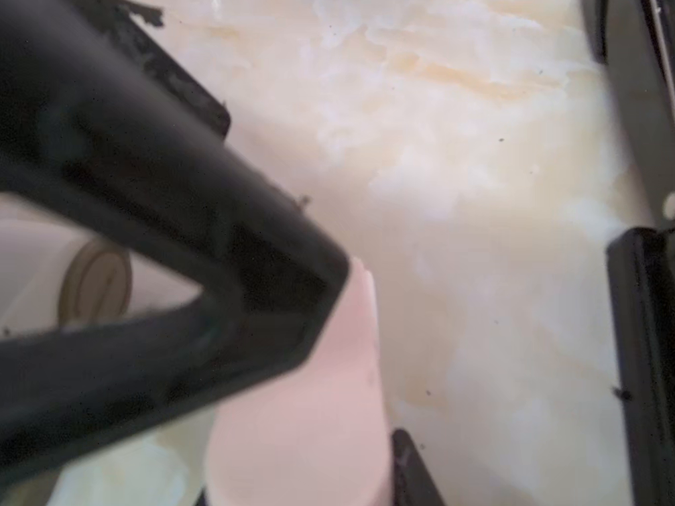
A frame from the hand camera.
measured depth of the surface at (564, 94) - 16.0 centimeters.
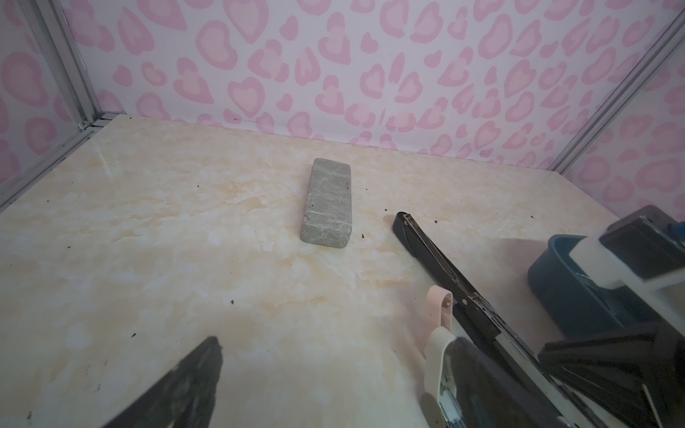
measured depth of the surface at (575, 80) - 58.3 centimeters.
